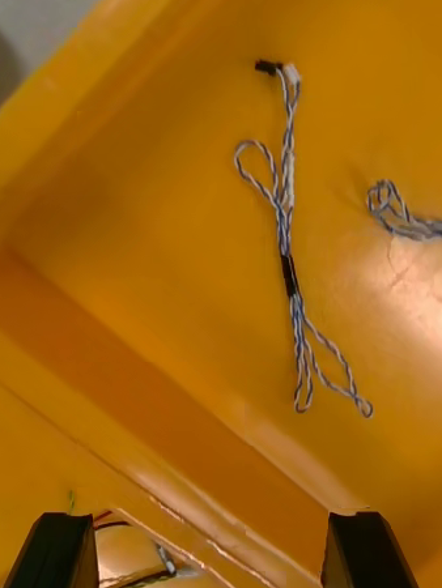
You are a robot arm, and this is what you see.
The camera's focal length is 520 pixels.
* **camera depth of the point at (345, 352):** 27.0 centimeters
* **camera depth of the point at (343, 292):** 26.0 centimeters
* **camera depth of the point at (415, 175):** 24.9 centimeters
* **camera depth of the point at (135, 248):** 24.2 centimeters
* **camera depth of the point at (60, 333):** 21.4 centimeters
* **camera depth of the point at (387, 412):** 28.4 centimeters
